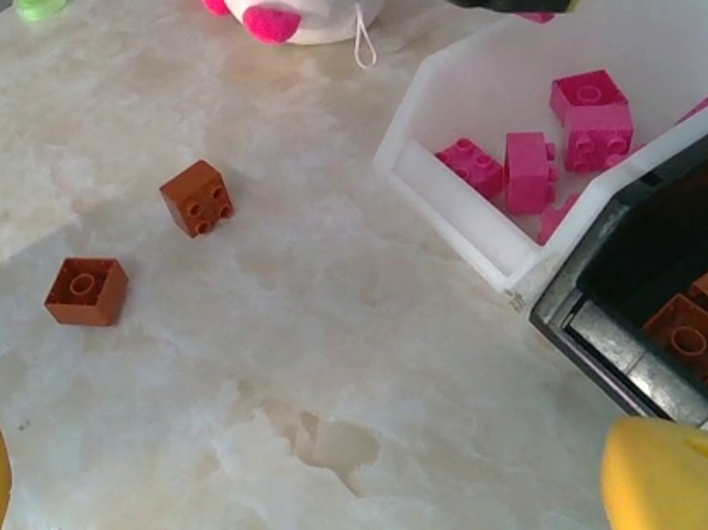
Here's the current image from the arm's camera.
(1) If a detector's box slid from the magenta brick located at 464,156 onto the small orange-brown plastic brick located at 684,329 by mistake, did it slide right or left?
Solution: right
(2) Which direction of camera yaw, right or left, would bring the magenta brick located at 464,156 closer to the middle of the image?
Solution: right
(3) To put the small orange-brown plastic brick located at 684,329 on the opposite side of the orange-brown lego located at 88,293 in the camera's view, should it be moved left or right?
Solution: left
